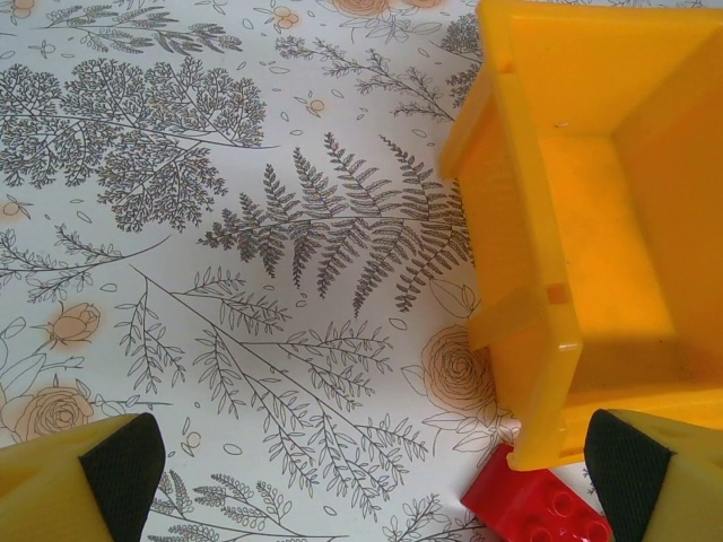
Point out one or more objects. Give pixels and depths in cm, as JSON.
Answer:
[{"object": "red lego", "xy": [537, 508], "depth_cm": 17.0}]

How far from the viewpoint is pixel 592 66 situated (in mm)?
206

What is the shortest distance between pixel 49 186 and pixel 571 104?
26.7 cm

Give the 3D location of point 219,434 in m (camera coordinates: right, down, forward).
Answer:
(-0.061, 0.068, 0.184)

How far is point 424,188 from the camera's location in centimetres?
23.5

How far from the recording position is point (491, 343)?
0.186m

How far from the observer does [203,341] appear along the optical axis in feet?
0.643

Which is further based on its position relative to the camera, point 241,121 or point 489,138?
point 241,121

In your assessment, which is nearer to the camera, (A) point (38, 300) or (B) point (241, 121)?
(A) point (38, 300)

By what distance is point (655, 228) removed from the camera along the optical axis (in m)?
0.231

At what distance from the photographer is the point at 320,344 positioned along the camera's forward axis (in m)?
0.201

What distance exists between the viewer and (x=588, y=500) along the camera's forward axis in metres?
0.191

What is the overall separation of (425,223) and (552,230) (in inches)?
3.66

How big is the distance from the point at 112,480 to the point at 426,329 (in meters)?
0.151

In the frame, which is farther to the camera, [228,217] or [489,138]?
[228,217]

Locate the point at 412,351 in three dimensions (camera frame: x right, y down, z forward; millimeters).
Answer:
(22, 37, 205)

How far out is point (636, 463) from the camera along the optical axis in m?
0.078

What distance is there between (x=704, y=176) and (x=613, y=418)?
18.0cm
